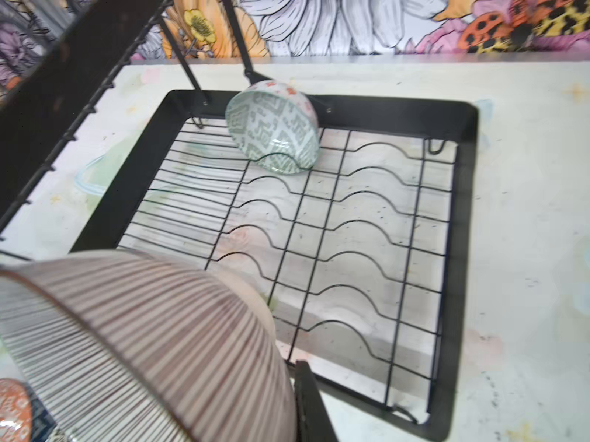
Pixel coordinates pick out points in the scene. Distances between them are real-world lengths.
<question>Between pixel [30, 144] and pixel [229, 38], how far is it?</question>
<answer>0.526 m</answer>
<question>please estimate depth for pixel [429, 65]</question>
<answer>0.393 m</answer>
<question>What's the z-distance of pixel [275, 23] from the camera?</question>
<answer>0.454 m</answer>
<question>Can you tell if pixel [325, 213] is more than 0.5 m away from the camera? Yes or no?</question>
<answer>No</answer>
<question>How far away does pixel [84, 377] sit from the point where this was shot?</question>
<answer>0.096 m</answer>
